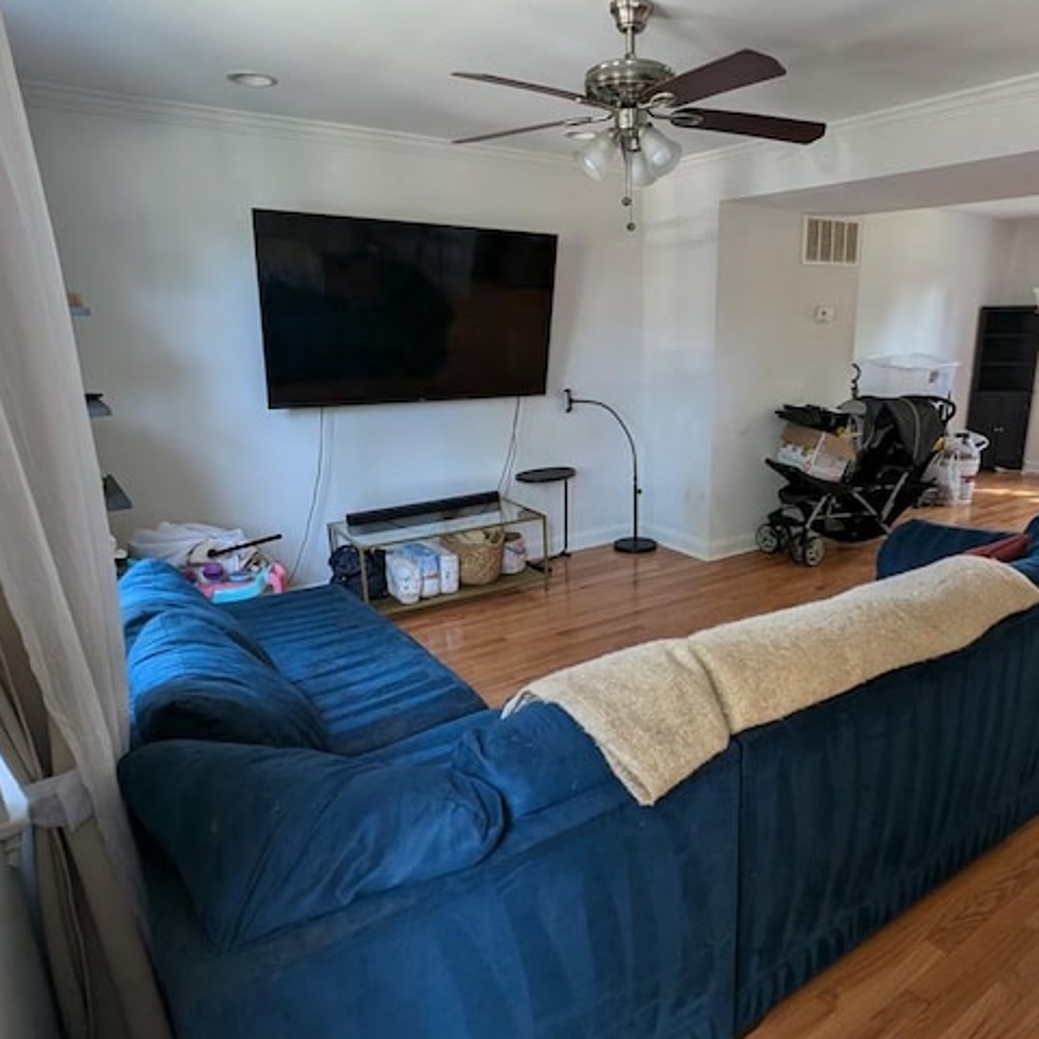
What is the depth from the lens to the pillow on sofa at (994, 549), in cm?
226.0
